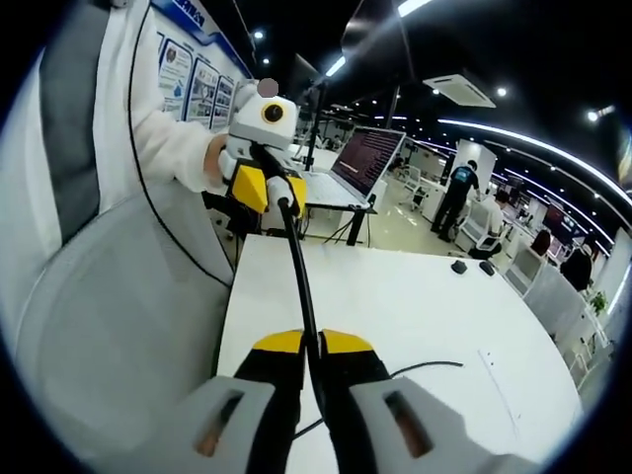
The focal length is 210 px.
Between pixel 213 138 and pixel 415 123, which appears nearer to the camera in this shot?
pixel 213 138

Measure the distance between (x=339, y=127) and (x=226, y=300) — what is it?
5.072 meters

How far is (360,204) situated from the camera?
0.580 meters

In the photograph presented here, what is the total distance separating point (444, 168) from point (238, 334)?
244.43 inches

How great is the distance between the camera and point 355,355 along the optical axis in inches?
3.14

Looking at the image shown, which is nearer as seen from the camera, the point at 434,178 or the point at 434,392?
the point at 434,392

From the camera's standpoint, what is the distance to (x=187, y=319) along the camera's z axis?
0.855ft

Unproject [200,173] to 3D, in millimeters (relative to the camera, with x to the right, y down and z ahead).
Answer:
(-172, -96, 266)

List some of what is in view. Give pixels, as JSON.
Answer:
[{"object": "cable", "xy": [297, 268]}]

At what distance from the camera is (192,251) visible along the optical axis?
0.312m

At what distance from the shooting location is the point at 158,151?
0.234 metres

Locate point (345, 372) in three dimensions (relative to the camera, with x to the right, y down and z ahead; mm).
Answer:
(11, 53, 69)

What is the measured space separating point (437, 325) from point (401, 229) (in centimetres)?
289.6

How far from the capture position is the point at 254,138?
0.225 metres

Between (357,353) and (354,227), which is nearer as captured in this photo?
(357,353)

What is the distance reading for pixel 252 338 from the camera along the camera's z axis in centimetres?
31.4

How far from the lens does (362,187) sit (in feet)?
1.992

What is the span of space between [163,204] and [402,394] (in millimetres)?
347
